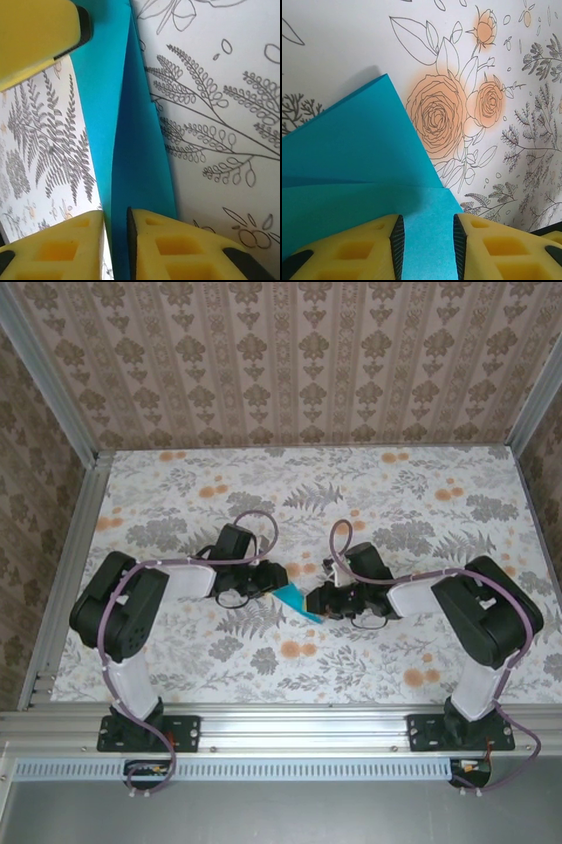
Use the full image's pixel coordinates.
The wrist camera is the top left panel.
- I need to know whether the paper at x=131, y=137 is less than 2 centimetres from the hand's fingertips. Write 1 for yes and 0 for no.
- 0
